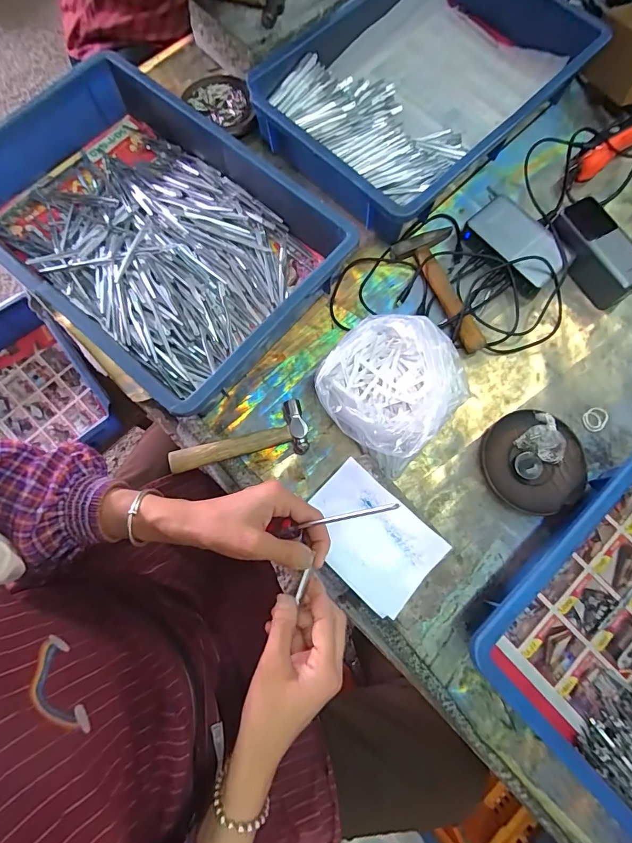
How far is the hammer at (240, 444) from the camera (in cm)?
45.7
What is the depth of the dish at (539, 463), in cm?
46.5
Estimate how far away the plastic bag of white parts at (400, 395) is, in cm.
43.7
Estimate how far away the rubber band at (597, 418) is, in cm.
48.6
